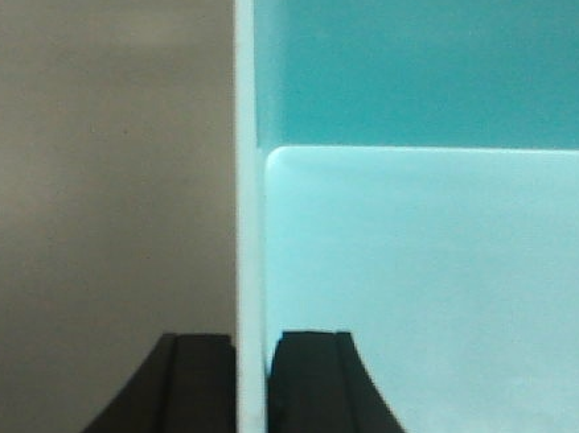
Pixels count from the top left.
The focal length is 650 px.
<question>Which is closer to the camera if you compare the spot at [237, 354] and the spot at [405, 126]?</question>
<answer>The spot at [237, 354]</answer>
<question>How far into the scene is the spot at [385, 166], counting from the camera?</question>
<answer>About 26.5 cm</answer>
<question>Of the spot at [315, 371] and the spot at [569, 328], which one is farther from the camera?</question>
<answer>The spot at [569, 328]</answer>
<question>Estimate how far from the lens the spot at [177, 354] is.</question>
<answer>About 10.1 cm</answer>
